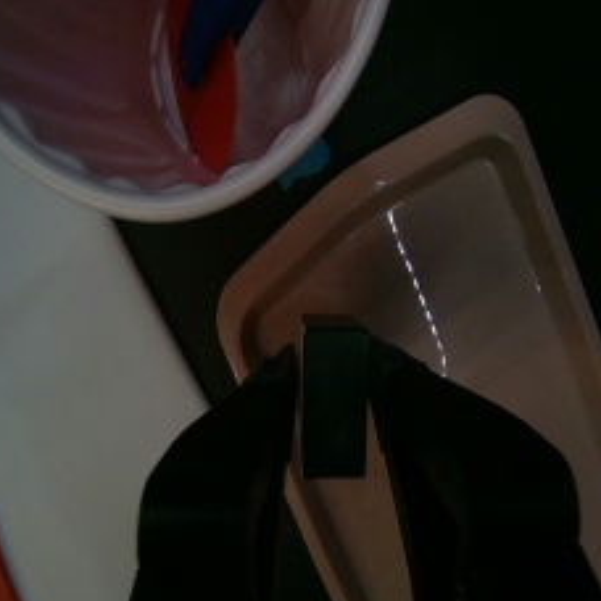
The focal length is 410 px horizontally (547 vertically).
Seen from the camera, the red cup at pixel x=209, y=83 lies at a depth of 14 centimetres.
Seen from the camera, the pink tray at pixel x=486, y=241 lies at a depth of 18 centimetres.
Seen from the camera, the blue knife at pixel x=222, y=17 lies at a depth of 12 centimetres.
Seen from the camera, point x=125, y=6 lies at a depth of 14 centimetres.
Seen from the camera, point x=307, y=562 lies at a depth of 20 centimetres.
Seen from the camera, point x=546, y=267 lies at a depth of 18 centimetres.
